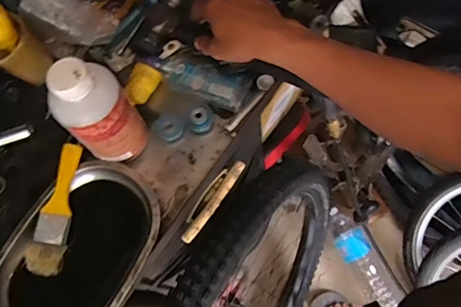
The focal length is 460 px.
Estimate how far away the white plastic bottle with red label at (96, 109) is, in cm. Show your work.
Edges: (53, 64), (141, 153)
True size: about 14.1 cm
Size in the image = sqrt((141 - 53)^2 + (153 - 64)^2) = 125 px
Depth = focal length * true size / size in the image = 460 * 14.1 / 125 = 51.9 cm
